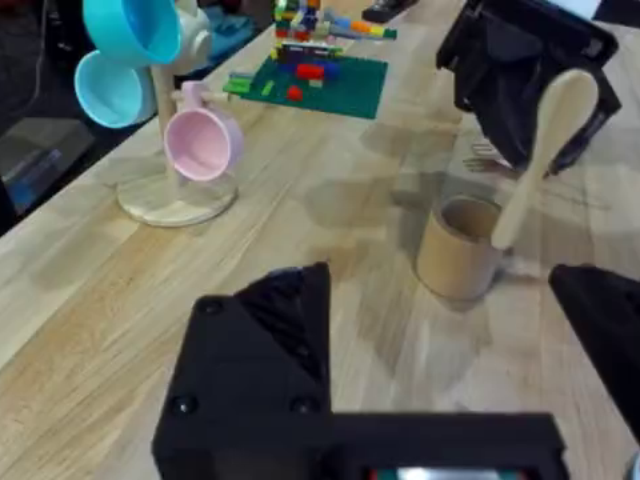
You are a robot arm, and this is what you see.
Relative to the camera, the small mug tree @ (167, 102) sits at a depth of 14.6 inches.
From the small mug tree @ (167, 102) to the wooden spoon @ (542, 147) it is 10.5 inches.
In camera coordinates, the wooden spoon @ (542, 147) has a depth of 10.3 inches.
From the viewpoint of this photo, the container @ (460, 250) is 13.1 inches away.
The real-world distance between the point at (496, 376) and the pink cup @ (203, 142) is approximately 10.8 inches.
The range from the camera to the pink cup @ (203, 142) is 15.0 inches.
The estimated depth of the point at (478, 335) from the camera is 13.5 inches.
